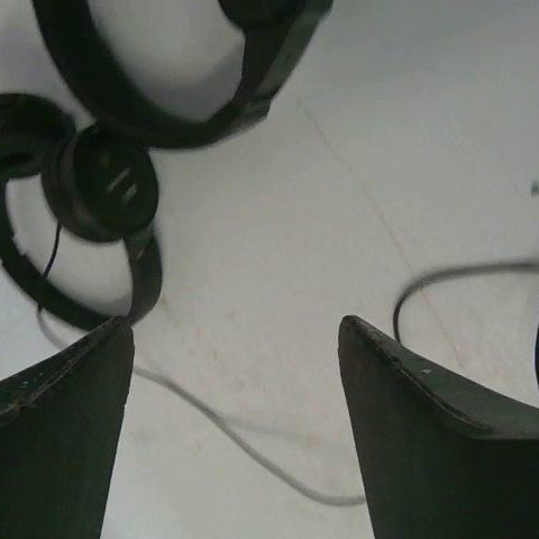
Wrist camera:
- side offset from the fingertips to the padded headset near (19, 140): left 12.9 cm
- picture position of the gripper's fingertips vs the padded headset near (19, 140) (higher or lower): lower
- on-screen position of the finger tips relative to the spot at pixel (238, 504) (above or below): above
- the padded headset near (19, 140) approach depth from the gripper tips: 16.1 cm
